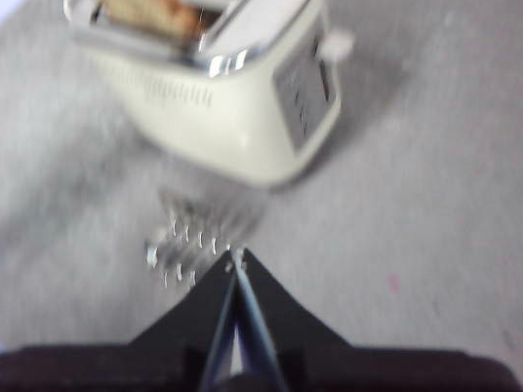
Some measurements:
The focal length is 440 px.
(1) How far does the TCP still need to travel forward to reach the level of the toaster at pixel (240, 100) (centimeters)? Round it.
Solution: approximately 25 centimeters
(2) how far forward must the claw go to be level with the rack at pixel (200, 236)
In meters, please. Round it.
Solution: approximately 0.31 meters
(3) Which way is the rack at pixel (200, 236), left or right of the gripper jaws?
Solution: left
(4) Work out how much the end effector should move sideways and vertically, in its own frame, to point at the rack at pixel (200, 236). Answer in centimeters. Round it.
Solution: left by 4 centimeters / down by 16 centimeters
